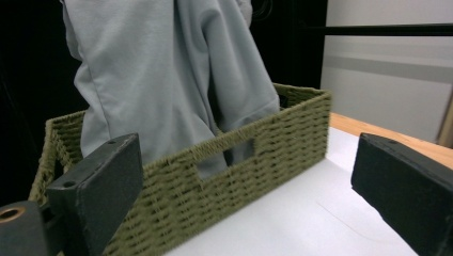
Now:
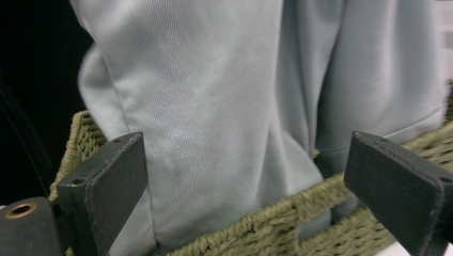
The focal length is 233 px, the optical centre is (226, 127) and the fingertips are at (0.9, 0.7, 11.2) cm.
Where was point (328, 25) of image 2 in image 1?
[201, 53]
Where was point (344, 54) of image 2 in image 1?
[215, 69]
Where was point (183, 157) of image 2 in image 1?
[127, 115]
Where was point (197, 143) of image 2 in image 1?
[133, 108]
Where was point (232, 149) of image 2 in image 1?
[152, 114]
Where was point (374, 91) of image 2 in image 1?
[233, 87]
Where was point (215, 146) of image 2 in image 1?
[143, 110]
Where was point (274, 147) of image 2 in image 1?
[182, 119]
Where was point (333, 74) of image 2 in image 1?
[212, 79]
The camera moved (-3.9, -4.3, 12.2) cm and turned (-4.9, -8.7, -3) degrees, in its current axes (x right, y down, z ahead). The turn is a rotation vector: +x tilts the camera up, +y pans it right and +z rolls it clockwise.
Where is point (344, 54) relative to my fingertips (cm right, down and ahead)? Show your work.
Same point in image 1: (215, 69)
Lens distortion: small
Without the rotation = (215, 69) rotated by (4.9, 8.7, 3) degrees = (254, 47)
Parallax in x = 254 - 344 = -90 px
Pixels from centre = 254 - 226 = 28 px
Depth = (focal length × move right - pixels from centre × move ahead) / parallax = (233 × (-3.9) - 28 × 12.2) / (-90) = (-908.7 - 341.6) / (-90) = -1250.3 / (-90) = 13.9 cm
Right of the camera = (x - centre x) × depth / focal length = (344 - 226) × 13.9 / 233 = 7.0 cm
Down from the camera = (y - centre y) × depth / focal length = (54 - 127) × 13.9 / 233 = -4.4 cm
From the fingertips = (right, down, depth) - fingertips = (7.0, -4.4, 13.9) - (0.9, 0.7, 11.2) = (6.1, -5.1, 2.7) cm
Would the fingertips close on that exact spot? no
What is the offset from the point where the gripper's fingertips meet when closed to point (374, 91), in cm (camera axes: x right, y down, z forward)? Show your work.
Same point in image 1: (233, 87)
Lens distortion: small
Without the rotation = (233, 87) rotated by (4.9, 8.7, 3) degrees = (272, 67)
Parallax in x = 272 - 374 = -102 px
Pixels from centre = 272 - 226 = 46 px
Depth = (focal length × move right - pixels from centre × move ahead) / parallax = (233 × (-3.9) - 46 × 12.2) / (-102) = (-908.7 - 561.2) / (-102) = -1469.9 / (-102) = 14.4 cm
Right of the camera ≈ 9.3 cm
Down from the camera ≈ -2.3 cm
From the fingertips = (right, down, depth) - fingertips = (9.3, -2.3, 14.4) - (0.9, 0.7, 11.2) = (8.4, -3.0, 3.2) cm
Would the fingertips close on that exact spot? no
